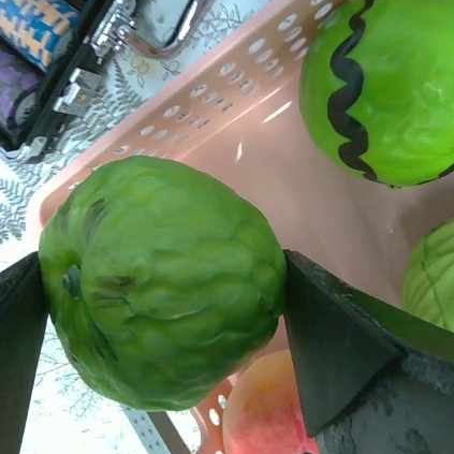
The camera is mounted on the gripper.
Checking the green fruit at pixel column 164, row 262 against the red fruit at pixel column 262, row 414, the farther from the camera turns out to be the red fruit.
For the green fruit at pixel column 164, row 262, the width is 6.3 cm.
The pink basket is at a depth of 25.8 cm.
